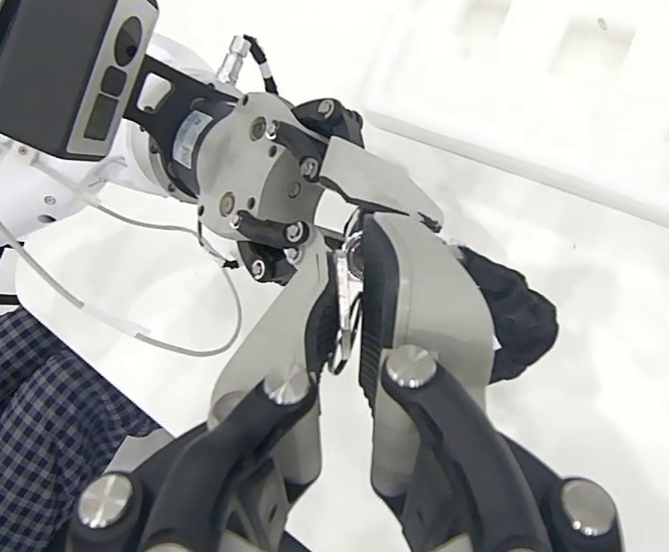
Depth reading at pixel (667, 42) in inches? Return JSON.

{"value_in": 12.4}

What depth does the camera see the tray at (611, 72) at in inches? Return JSON.

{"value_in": 13.1}

How far into the scene is pixel (161, 291), counting from the camera in inches? Return JSON.

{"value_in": 21.0}

How far is pixel (47, 23) from where the picture was taken in inches? Return JSON.

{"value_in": 6.3}

